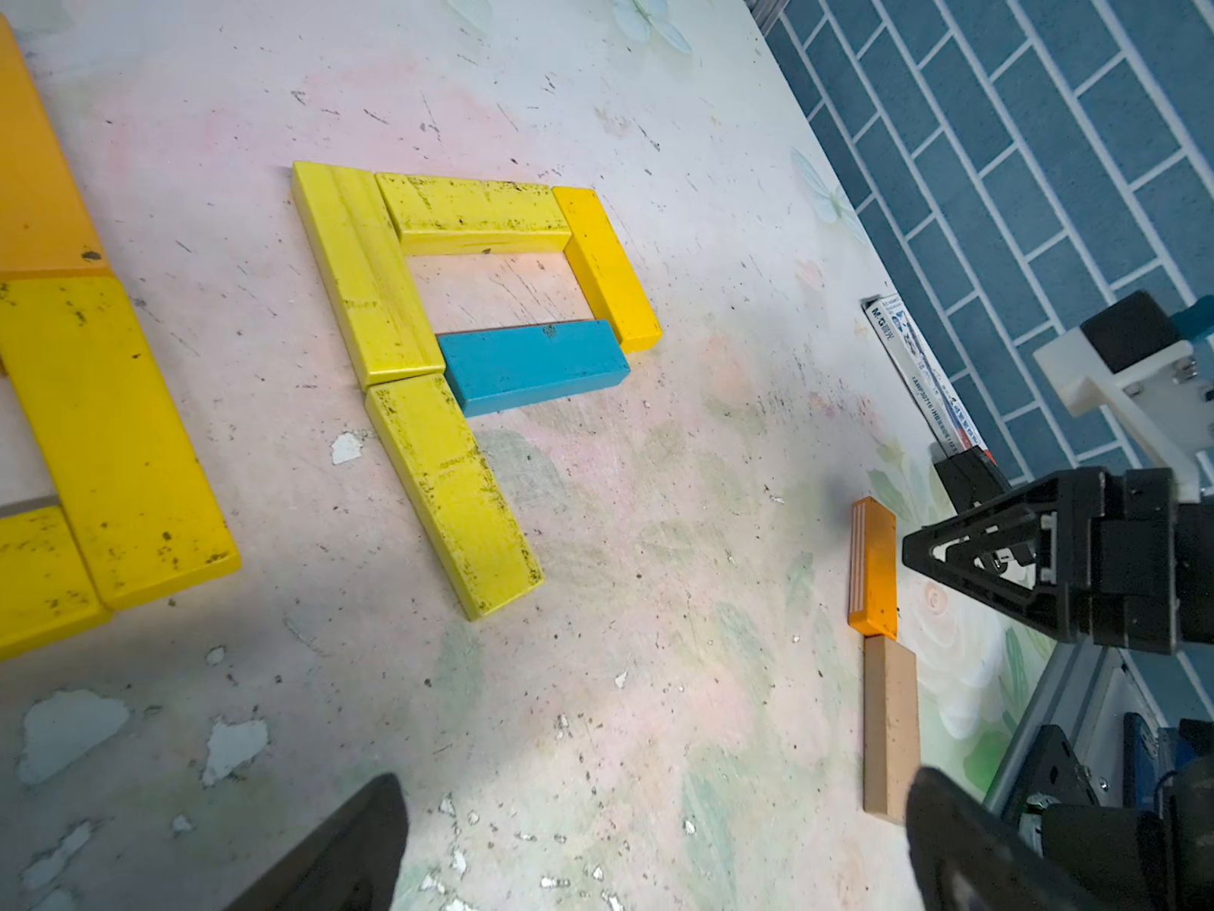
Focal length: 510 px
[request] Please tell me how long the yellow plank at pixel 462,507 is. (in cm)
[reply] Approximately 8.8 cm
